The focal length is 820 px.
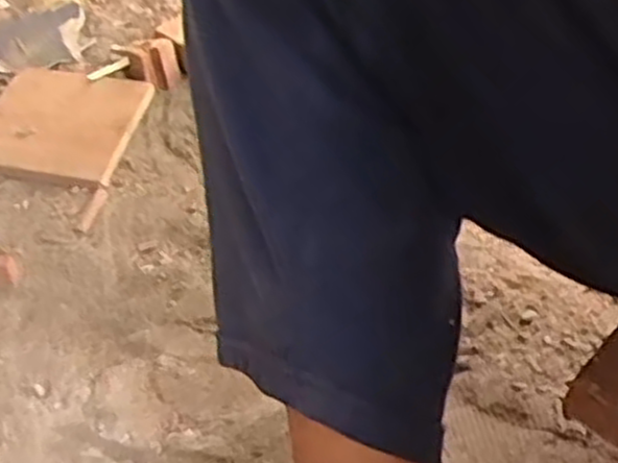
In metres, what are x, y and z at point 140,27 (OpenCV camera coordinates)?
(-0.172, -0.208, 0.837)

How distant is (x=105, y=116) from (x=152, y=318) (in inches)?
8.99

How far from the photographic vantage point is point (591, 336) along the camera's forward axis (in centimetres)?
55.4

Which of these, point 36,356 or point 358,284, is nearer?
point 358,284

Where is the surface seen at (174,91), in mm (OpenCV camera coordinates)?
(-128, -134, 784)

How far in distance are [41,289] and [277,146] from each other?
329 millimetres

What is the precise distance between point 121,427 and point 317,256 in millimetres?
256

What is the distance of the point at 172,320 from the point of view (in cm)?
61.4

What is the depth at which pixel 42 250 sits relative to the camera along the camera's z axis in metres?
0.658

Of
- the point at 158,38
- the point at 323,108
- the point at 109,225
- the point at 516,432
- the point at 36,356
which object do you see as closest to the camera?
the point at 323,108

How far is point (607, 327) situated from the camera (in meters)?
0.558

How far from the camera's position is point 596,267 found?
40.1cm

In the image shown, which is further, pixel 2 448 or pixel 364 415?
pixel 2 448

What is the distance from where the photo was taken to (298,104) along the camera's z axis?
37.4 cm

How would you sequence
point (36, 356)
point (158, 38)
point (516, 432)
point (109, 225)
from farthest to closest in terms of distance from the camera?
point (158, 38) → point (109, 225) → point (36, 356) → point (516, 432)

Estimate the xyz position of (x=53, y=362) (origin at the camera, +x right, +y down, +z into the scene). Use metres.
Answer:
(-0.184, 0.095, 0.593)

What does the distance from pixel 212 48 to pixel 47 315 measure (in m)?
0.311

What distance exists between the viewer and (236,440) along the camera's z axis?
54.6 cm

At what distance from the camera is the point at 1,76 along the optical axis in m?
0.801

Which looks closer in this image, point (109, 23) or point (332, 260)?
point (332, 260)

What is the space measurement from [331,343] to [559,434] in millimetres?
212

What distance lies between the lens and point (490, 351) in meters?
0.557

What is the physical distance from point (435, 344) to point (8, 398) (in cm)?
32.8
